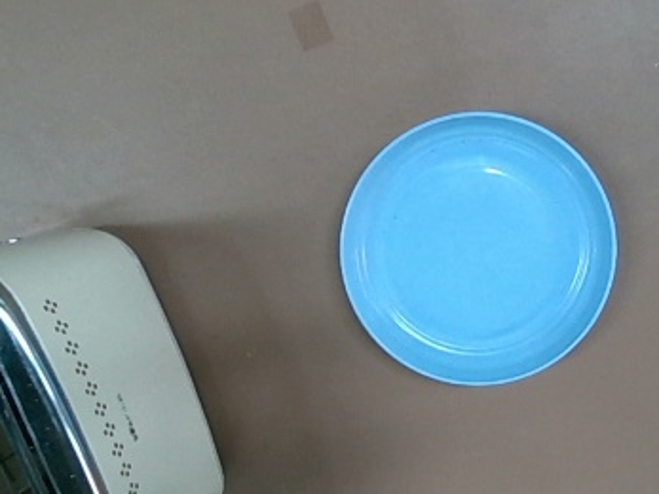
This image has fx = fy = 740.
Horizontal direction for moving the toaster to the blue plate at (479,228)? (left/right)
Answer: right
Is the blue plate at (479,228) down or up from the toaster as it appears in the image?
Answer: up
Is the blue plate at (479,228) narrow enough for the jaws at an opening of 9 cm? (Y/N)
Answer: N.
